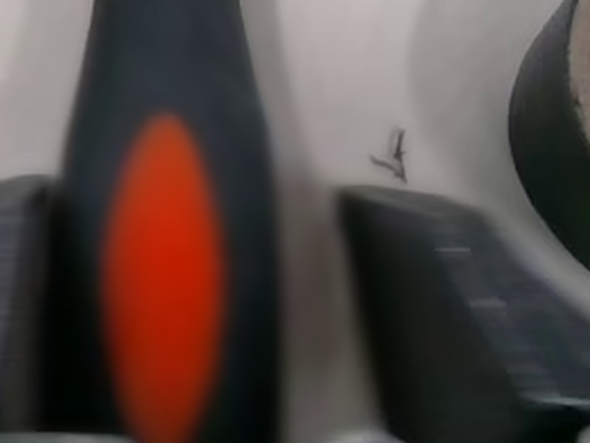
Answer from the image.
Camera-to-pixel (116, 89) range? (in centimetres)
10.4

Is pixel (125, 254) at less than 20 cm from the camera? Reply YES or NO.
YES

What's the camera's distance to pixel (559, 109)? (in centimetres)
10.8

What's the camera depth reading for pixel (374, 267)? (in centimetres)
10.3

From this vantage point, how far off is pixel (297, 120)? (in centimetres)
11.9

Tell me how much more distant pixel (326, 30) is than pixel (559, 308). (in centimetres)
4.7

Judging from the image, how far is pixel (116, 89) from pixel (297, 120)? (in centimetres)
2.6

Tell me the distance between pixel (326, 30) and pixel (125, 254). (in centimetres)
4.8

